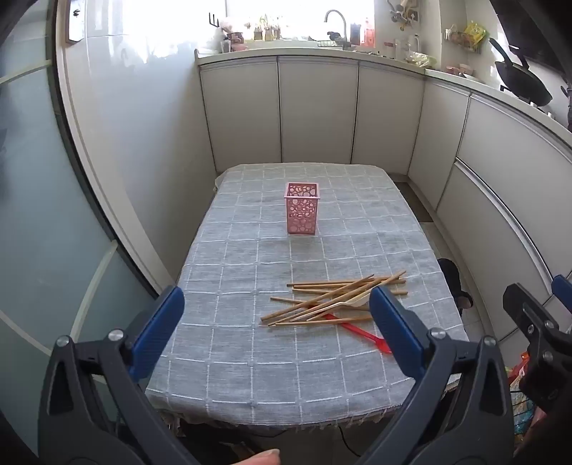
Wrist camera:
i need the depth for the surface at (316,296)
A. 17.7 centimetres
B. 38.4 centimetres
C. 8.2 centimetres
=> B. 38.4 centimetres
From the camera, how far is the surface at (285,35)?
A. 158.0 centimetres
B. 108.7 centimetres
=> B. 108.7 centimetres
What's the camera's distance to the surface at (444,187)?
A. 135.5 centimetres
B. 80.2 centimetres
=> B. 80.2 centimetres
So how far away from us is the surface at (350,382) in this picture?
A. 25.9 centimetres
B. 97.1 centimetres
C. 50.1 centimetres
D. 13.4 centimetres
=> A. 25.9 centimetres
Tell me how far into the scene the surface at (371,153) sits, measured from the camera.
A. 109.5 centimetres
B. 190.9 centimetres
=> A. 109.5 centimetres
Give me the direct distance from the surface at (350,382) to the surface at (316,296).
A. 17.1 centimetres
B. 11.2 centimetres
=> A. 17.1 centimetres
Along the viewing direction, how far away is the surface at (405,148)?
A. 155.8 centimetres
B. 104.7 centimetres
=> B. 104.7 centimetres
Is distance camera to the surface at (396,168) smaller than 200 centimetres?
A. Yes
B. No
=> A. Yes
